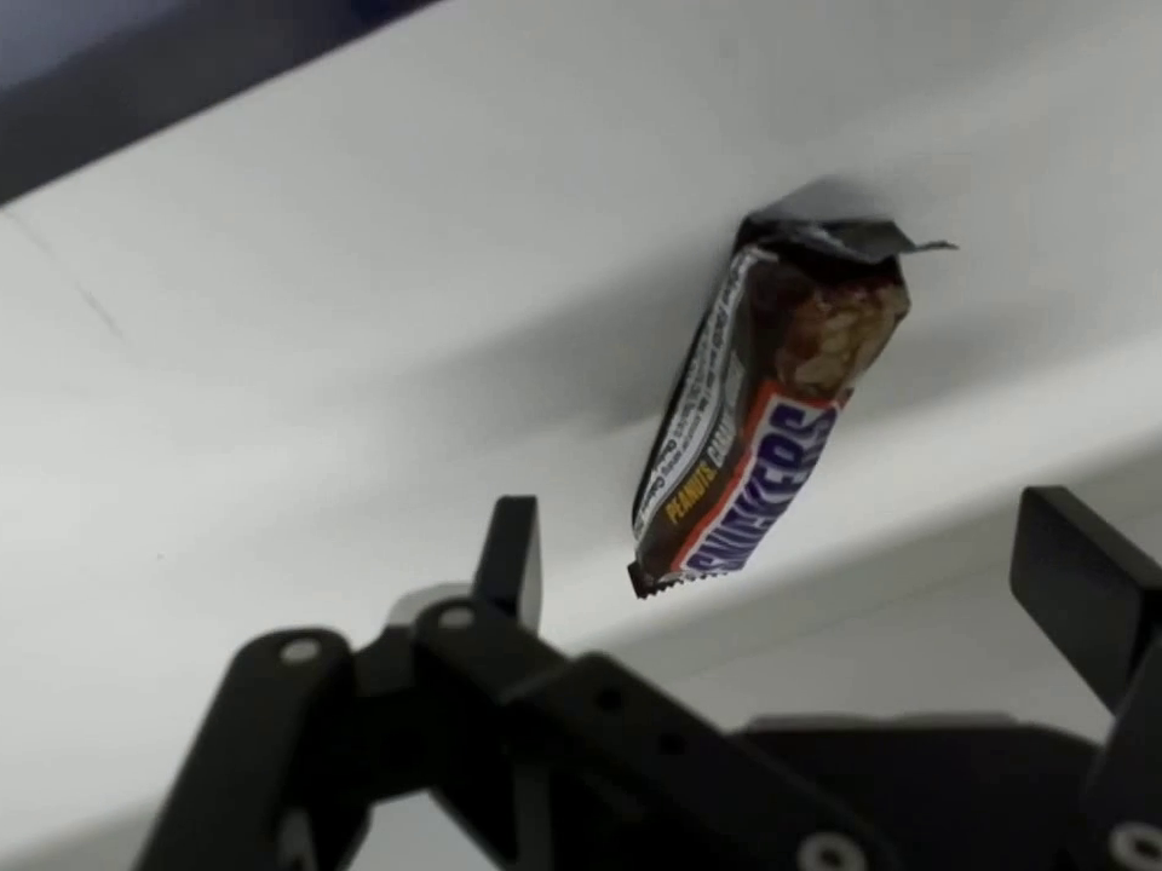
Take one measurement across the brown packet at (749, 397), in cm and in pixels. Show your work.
Real size ≈ 3.6 cm
Opposite edges: (684, 362), (827, 440)
Size in pixels = sqrt((827 - 684)^2 + (440 - 362)^2) = 163 px
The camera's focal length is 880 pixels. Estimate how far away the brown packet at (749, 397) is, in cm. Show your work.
Distance from the camera = focal length * real size / size in pixels = 880 * 3.6 / 163 = 19.4 cm
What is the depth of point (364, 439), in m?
0.19
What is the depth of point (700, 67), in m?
0.13
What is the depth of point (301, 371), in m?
0.16
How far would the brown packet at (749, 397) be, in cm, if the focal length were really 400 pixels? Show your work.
Distance from the camera = focal length * real size / size in pixels = 400 * 3.6 / 163 = 8.8 cm
